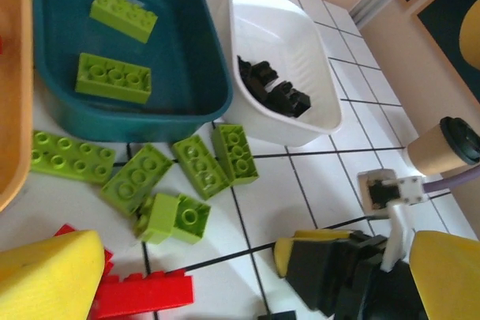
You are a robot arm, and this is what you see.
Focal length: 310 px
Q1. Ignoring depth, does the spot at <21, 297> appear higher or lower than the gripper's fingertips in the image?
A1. Lower.

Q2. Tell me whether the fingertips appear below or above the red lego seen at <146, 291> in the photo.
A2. Above.

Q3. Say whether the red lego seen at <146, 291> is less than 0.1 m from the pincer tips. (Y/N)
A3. N.

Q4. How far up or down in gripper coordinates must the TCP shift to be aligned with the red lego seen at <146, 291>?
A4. 0.119 m down.

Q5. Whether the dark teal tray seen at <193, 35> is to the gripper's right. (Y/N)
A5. N.

